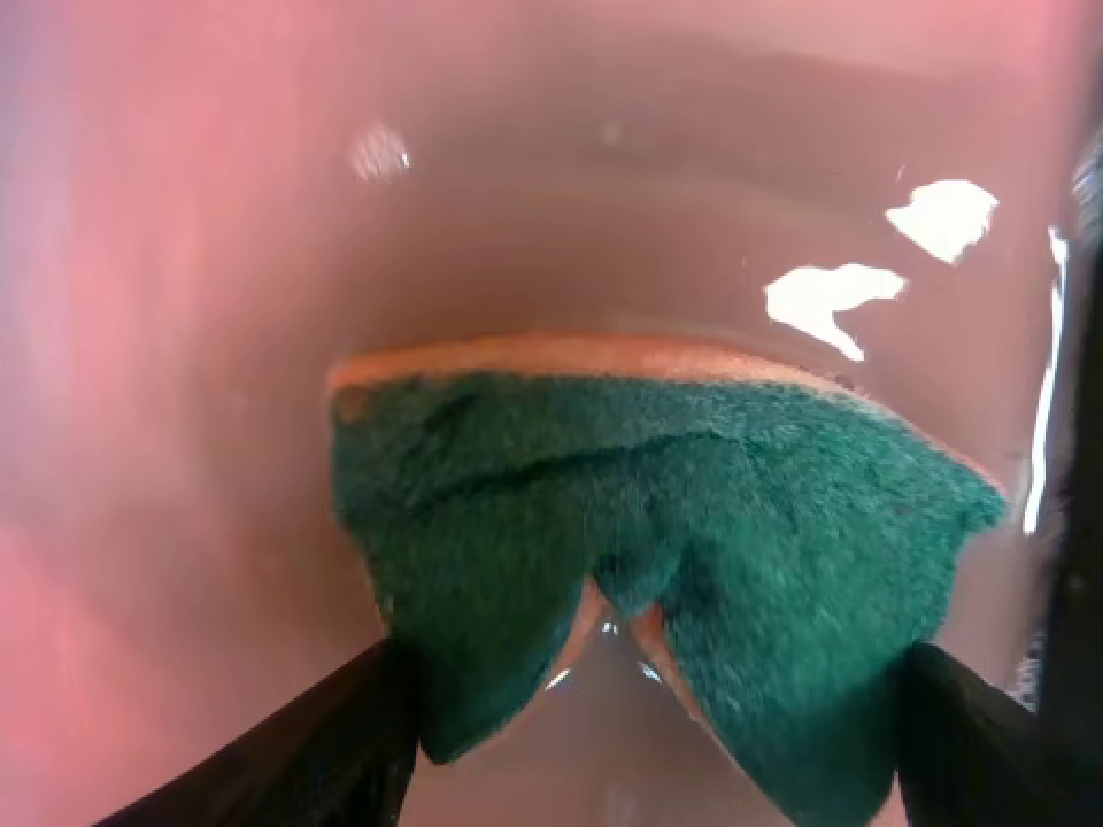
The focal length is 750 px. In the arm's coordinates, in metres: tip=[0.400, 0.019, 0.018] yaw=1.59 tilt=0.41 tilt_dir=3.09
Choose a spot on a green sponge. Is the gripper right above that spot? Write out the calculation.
Green sponge: at (754, 506)
Going straight down, the gripper lands at: (650, 679)
Offset right in the image ≈ 0.012 m
Offset up in the image ≈ 0.024 m
Image right, in the arm's axes = (cos(yaw), sin(yaw)) = (cos(1.59), sin(1.59)) = (-0.019, 1.000)
Image up, in the arm's axes = (-sin(yaw), cos(yaw)) = (-1.000, -0.019)
Move = offset right * image right + offset up * image up = 0.012 * (-0.019, 1.000) + 0.024 * (-1.000, -0.019) = (-0.024, 0.012) m
Goal = tip + move = (0.400, 0.019) + (-0.024, 0.012) = (0.376, 0.031) m
Length of the move = sqrt((-0.024)^2 + 0.012^2) = 0.027 m
Lined up (within 0.02 m)? 0.027 >= 0.02, so no
